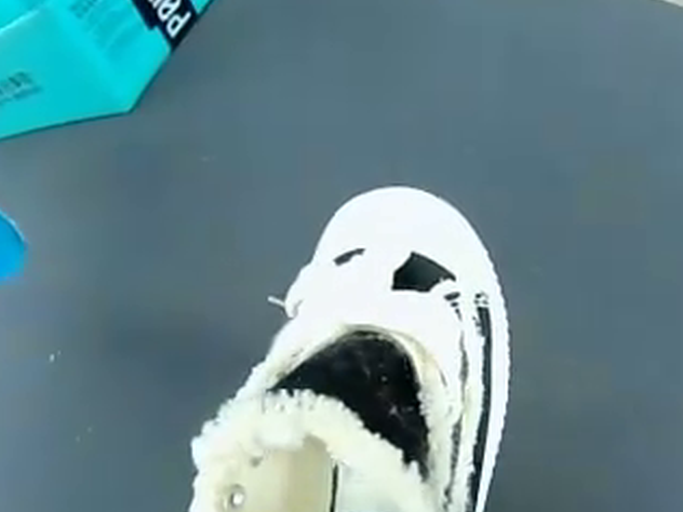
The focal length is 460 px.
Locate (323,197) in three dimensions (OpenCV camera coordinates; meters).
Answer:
(-0.011, -0.036, 0.280)

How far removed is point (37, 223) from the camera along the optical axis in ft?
1.157

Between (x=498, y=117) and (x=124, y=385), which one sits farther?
(x=498, y=117)

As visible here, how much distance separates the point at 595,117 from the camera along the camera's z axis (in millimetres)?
268

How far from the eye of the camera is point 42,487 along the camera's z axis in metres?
0.242

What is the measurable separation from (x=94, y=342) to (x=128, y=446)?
80mm

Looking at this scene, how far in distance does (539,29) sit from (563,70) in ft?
0.183

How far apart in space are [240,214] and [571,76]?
255mm

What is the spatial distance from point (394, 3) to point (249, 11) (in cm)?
14.5

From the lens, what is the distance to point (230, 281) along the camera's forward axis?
26.9cm

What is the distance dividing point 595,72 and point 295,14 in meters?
0.264

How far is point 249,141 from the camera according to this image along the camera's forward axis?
1.043ft

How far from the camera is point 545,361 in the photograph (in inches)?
8.19

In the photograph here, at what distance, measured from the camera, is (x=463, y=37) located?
0.326 metres

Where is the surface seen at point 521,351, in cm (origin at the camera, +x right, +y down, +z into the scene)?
(9.1, 4.6, 21.3)

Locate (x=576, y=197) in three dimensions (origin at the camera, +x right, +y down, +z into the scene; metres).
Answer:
(0.137, -0.040, 0.244)

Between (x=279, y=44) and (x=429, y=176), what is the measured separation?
0.200m

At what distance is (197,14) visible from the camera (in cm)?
42.4

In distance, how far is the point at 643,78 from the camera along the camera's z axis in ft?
0.914

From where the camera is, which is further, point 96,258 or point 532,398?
point 96,258

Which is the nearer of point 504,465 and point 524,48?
point 504,465

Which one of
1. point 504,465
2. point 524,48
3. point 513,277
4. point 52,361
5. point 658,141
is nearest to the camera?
point 504,465

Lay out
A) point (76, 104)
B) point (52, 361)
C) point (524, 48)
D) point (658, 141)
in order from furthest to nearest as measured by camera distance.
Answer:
1. point (76, 104)
2. point (524, 48)
3. point (52, 361)
4. point (658, 141)
